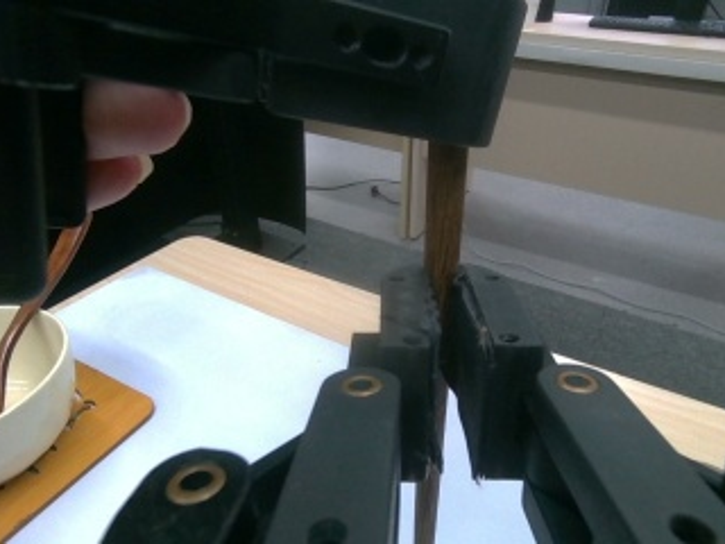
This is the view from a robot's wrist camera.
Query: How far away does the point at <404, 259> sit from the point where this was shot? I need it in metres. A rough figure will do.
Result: 1.75m.
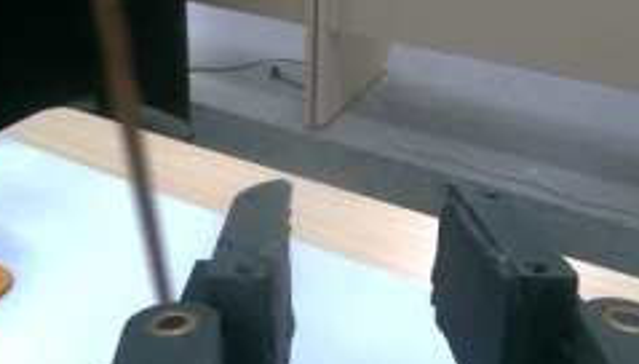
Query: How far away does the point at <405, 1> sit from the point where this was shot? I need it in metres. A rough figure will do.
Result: 1.56m.
